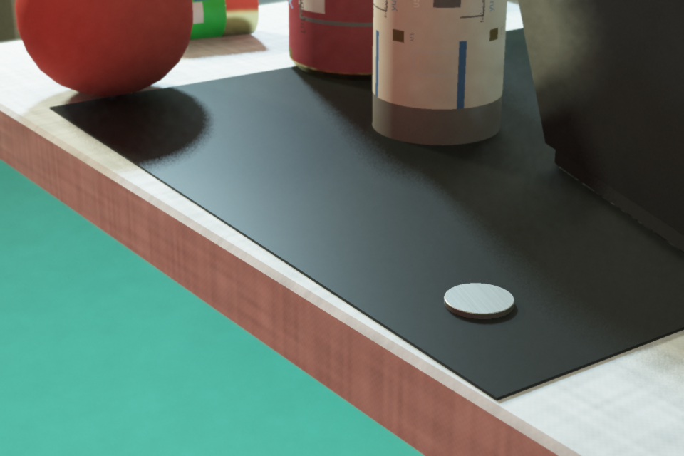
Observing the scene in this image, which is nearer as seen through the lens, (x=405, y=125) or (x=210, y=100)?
(x=405, y=125)

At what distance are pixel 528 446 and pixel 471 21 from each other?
0.719ft

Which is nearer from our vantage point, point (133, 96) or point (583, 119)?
point (583, 119)

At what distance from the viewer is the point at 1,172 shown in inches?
105.86

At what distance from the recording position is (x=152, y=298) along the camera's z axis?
2.089m

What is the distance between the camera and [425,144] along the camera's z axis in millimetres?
476

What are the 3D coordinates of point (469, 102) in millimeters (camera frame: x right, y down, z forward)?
(51, -50, 471)

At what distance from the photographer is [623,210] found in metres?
0.406

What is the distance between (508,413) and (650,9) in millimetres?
128

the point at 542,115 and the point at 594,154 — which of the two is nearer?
the point at 594,154

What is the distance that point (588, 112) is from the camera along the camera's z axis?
1.325ft

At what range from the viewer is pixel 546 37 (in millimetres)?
414

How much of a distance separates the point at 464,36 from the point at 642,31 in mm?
121

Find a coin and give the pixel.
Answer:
(479, 301)

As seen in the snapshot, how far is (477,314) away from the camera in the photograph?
33.2 centimetres

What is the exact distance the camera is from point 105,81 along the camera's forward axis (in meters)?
0.514

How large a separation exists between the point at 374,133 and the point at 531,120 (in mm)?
70

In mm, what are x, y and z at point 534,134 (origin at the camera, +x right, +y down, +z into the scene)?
(80, -39, 488)
